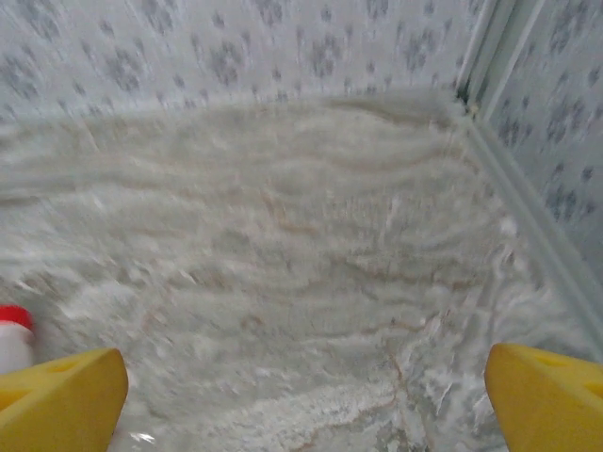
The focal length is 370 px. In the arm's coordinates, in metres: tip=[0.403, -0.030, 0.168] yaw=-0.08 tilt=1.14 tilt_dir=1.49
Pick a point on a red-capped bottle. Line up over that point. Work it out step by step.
Red-capped bottle: at (11, 340)
Spot straight below the gripper: below the image
Offset right in the image ≈ -0.192 m
Offset up in the image ≈ 0.065 m
Image right, in the arm's axes = (cos(yaw), sin(yaw)) = (cos(-0.08), sin(-0.08)) = (0.997, -0.080)
Image up, in the arm's axes = (-sin(yaw), cos(yaw)) = (0.080, 0.997)
Move = offset right · image right + offset up · image up = -0.192 · (0.997, -0.080) + 0.065 · (0.080, 0.997) = (-0.186, 0.080) m
Goal = tip + move = (0.403, -0.030) + (-0.186, 0.080) = (0.217, 0.050) m
Distance to move = √((-0.186)² + 0.080²) = 0.202 m
Lined up to begin with (within 0.02 m)? 0.202 ≥ 0.02, so no
